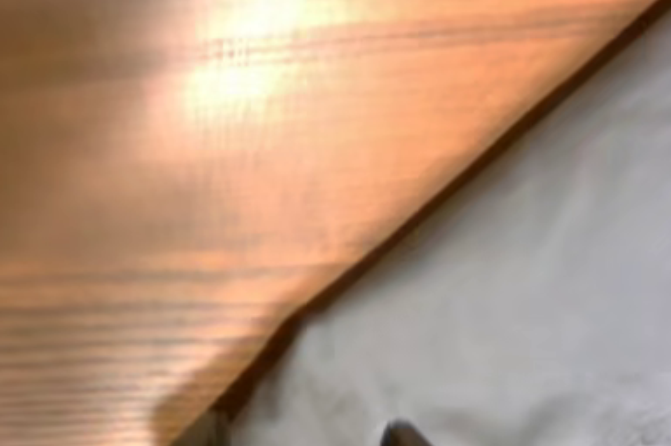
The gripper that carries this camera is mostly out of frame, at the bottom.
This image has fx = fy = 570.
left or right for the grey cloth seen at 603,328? Right
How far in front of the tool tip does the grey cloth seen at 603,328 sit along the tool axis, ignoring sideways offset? 0.120 m
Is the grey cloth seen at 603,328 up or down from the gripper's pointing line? Down
